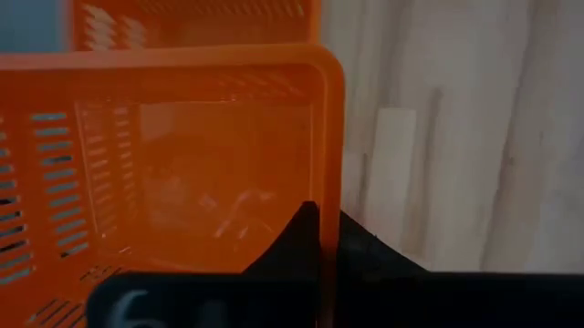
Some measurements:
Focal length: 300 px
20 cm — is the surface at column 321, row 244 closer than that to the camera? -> Yes.
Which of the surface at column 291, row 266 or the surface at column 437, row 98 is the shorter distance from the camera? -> The surface at column 291, row 266.
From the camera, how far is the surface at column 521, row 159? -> Around 31.1 cm.
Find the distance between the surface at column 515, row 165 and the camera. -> Around 31.3 cm.
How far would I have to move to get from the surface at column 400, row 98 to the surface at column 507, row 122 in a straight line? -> Around 11.2 cm.
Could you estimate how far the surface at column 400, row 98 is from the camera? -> Around 32.6 cm.
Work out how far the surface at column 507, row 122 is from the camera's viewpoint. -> Around 30.7 cm.
